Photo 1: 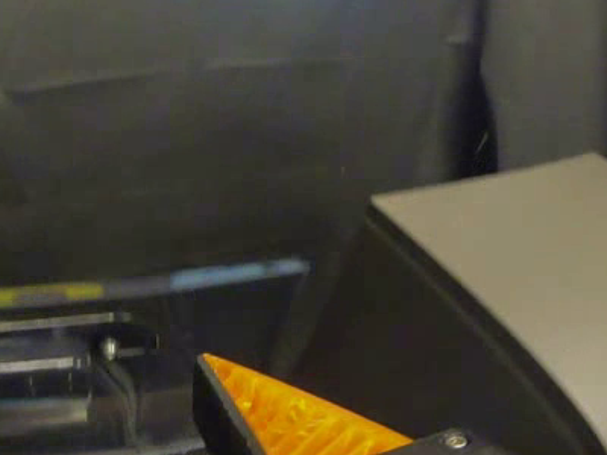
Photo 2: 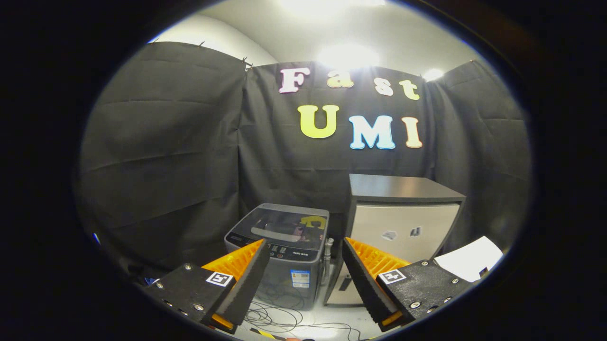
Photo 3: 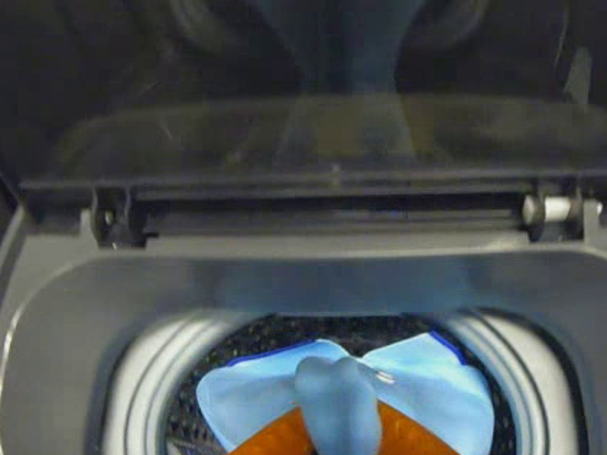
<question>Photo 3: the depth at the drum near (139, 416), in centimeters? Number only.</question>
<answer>24.8</answer>
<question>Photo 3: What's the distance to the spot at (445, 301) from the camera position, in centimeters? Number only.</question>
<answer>25.1</answer>
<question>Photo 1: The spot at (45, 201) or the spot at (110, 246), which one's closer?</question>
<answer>spot at (45, 201)</answer>
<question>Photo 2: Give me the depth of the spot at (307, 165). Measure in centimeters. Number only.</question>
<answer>118.7</answer>
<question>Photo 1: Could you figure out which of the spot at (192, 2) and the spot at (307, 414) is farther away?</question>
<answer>spot at (192, 2)</answer>
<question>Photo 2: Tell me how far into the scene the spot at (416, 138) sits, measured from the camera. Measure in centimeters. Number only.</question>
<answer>101.9</answer>
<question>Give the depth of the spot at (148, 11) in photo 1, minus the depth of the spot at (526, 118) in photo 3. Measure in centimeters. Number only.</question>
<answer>43.3</answer>
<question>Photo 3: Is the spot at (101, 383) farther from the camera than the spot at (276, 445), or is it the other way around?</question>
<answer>spot at (101, 383)</answer>
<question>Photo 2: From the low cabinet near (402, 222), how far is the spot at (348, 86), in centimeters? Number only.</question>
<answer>127.3</answer>
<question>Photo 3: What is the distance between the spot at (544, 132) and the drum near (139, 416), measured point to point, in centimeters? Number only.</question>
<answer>28.1</answer>
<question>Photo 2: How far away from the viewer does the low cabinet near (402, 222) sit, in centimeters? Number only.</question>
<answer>34.1</answer>
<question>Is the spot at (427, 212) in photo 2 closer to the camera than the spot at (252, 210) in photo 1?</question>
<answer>yes</answer>
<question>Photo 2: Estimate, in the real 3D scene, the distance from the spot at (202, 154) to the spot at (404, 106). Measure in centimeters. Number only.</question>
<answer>159.2</answer>
